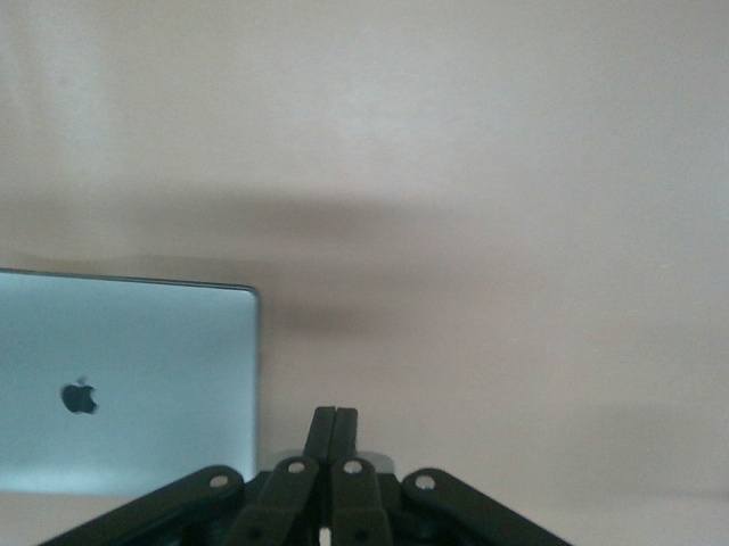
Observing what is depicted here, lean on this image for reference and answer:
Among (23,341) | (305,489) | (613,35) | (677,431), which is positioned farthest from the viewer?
(677,431)

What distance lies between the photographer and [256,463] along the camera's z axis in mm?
417

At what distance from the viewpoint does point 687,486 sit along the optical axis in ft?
1.464

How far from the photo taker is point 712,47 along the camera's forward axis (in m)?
0.341

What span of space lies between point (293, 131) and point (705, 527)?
1.876 ft

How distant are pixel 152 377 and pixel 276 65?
0.280m

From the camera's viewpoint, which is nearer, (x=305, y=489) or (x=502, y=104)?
(x=305, y=489)

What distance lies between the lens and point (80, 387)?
38.4 centimetres

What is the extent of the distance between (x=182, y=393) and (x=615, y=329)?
0.393 meters

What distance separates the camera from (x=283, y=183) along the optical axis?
0.354 m

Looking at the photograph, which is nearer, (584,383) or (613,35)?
(613,35)

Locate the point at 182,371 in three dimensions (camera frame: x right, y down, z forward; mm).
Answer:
(-161, 84, 382)

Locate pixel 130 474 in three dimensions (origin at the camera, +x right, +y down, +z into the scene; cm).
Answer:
(-22.1, 18.7, 40.7)

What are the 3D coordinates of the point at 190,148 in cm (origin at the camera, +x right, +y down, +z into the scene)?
(-13.9, -9.9, 34.5)

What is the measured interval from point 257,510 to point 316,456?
33 millimetres

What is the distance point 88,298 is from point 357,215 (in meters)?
0.233

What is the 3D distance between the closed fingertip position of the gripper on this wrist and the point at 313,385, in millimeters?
243

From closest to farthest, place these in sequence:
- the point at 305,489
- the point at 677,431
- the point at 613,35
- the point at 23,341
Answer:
1. the point at 305,489
2. the point at 613,35
3. the point at 23,341
4. the point at 677,431

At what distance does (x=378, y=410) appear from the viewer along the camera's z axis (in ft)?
1.342

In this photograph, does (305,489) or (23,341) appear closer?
(305,489)

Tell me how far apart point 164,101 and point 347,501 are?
1.097ft

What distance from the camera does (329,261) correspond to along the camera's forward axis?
37.2 centimetres

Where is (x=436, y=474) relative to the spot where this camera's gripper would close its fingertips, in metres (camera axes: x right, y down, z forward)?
(0.028, -0.010, -0.054)

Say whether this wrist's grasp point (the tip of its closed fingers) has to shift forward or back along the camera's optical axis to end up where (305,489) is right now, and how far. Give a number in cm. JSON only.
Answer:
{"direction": "back", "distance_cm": 5.5}

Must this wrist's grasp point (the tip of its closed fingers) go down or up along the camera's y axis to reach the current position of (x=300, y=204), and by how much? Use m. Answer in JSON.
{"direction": "up", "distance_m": 0.117}

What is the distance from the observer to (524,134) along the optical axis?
0.352 metres

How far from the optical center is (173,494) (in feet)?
0.340
